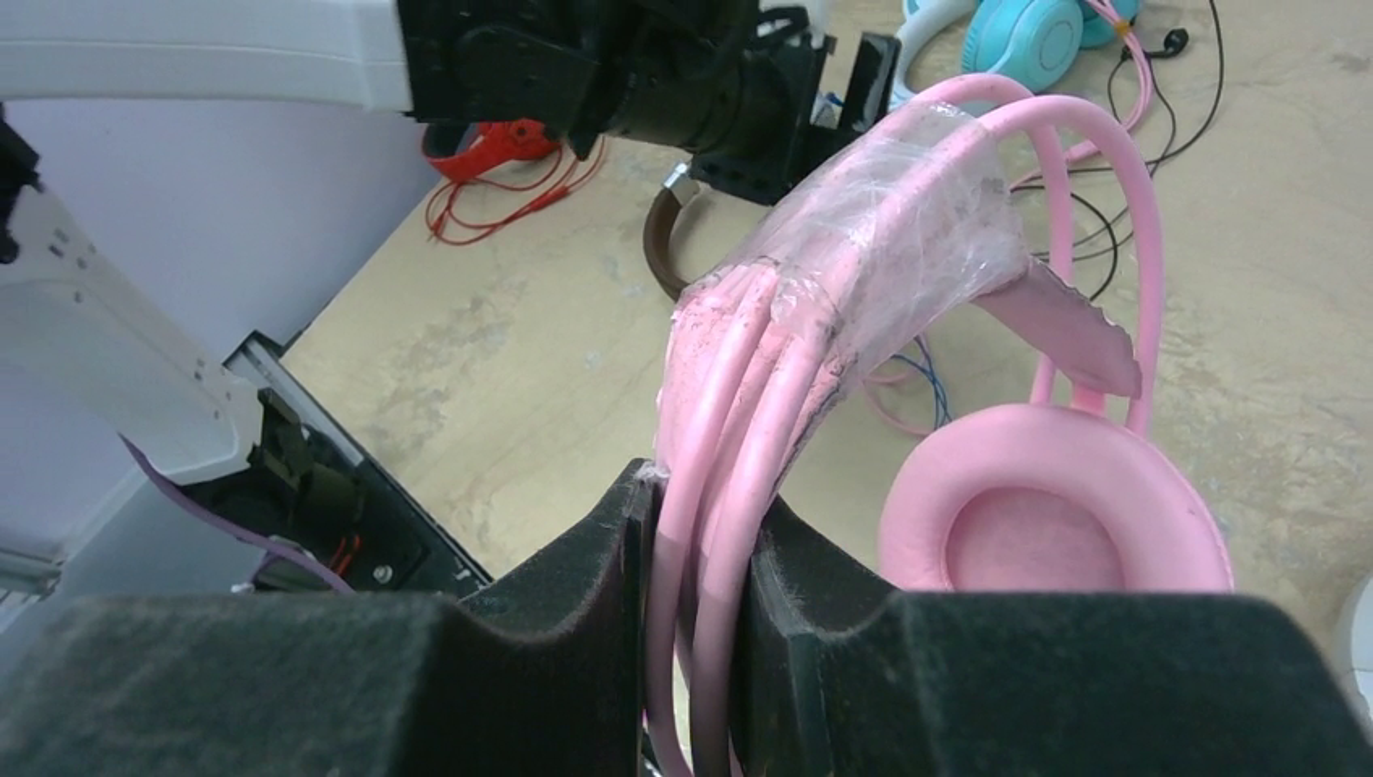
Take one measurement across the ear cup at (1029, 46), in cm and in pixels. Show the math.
Physical span ≈ 8.3 cm
Edge pixels: (964, 46), (1079, 46)
Span in the image = 1079 − 964 = 115 px
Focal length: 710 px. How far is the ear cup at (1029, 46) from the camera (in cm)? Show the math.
Distance from the camera = focal length × physical span ÷ span in the image = 710 × 8.3 ÷ 115 = 51.2 cm
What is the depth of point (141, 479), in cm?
71.6
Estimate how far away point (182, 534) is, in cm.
66.0
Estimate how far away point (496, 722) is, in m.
0.05
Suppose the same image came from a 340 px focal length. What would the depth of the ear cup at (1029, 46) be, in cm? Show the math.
Distance from the camera = focal length × physical span ÷ span in the image = 340 × 8.3 ÷ 115 = 24.5 cm
